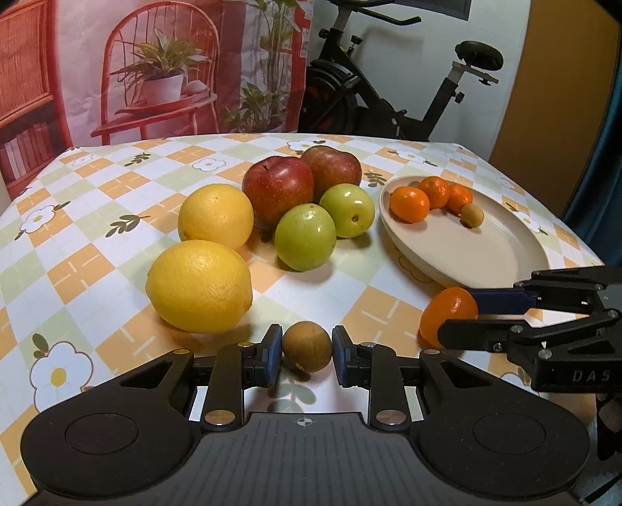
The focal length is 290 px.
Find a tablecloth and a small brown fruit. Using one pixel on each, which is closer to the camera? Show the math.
Tablecloth: at (117, 218), depth: about 25.0 cm
Small brown fruit: at (307, 351), depth: about 14.5 cm
Depths: 14.5 < 25.0
Closer to the camera: small brown fruit
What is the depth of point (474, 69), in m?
0.820
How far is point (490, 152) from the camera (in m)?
1.178
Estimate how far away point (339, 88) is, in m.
1.165
